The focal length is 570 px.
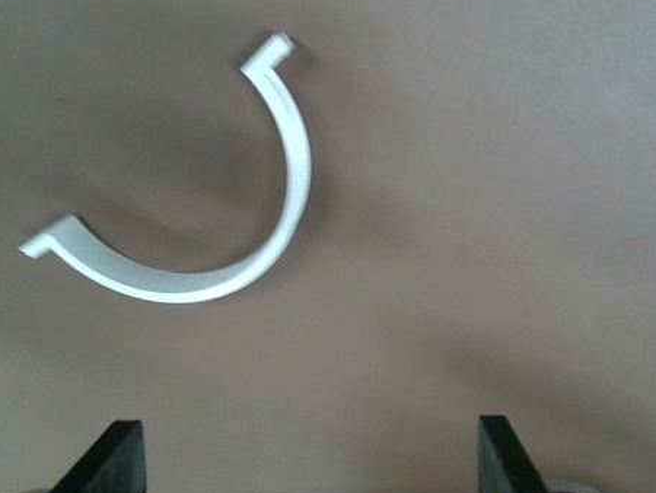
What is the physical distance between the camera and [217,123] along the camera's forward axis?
0.309 metres

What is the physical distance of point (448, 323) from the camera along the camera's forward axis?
0.344 m

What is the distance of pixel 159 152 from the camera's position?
31.9cm

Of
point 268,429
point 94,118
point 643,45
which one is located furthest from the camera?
point 268,429

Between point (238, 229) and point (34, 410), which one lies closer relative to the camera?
point (238, 229)

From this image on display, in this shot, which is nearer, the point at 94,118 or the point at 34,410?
the point at 94,118

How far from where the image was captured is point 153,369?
378 mm

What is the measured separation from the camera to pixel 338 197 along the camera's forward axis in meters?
0.319

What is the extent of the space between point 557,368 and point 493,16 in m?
0.214

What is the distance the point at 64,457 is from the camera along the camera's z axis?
41.6cm

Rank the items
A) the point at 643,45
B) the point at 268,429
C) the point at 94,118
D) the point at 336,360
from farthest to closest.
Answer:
the point at 268,429 → the point at 336,360 → the point at 94,118 → the point at 643,45

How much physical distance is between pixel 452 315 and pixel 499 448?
21.4cm

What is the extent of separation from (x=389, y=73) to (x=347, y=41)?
0.027m

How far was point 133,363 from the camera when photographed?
1.239 feet

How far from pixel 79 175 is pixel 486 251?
0.239 meters

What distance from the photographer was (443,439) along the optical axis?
1.242 feet

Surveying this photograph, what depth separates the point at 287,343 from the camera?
0.360m

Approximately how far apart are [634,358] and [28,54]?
1.286ft

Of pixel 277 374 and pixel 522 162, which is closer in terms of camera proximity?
pixel 522 162

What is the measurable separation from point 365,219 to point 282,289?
0.068 meters

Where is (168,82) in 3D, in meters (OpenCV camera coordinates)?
(-0.086, -0.088, 0.303)

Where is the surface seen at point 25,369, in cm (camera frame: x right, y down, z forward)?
(-20.2, 8.2, 38.8)

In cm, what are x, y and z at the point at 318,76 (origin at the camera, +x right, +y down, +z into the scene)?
(-0.5, -9.0, 29.4)
